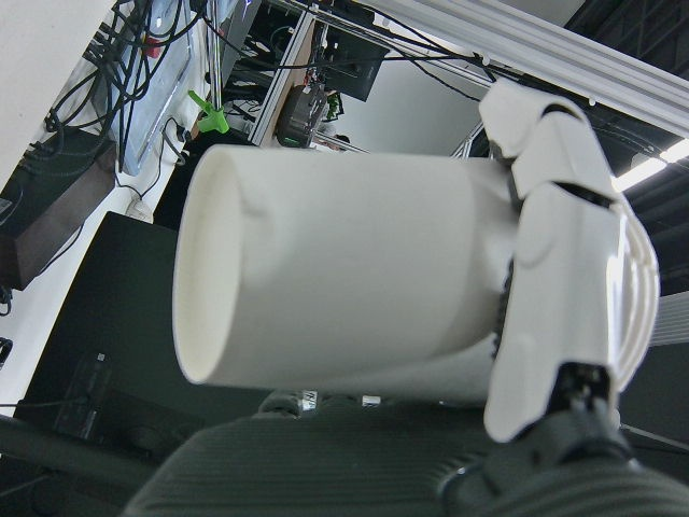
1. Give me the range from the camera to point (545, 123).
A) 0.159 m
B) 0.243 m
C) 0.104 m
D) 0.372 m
C
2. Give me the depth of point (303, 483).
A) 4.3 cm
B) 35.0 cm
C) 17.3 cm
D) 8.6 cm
D
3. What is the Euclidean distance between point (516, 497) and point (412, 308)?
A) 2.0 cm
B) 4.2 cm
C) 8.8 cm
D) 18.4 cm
B
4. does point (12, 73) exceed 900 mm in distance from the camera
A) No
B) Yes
A
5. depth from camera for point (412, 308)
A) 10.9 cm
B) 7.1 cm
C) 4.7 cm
A
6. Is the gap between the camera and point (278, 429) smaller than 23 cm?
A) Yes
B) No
A
